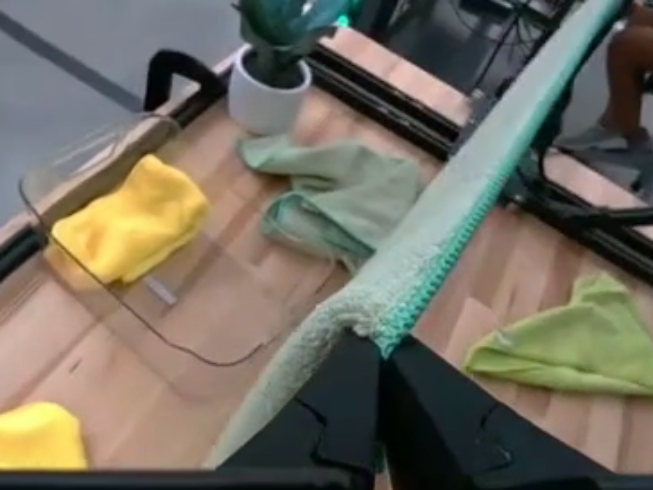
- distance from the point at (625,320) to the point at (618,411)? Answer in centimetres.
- Around 12.3 centimetres
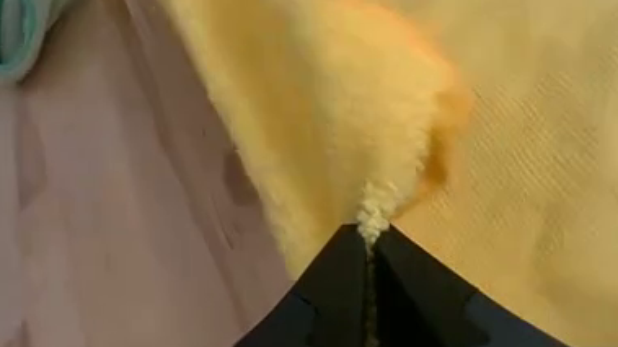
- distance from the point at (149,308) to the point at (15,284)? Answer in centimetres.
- Around 11.5 centimetres
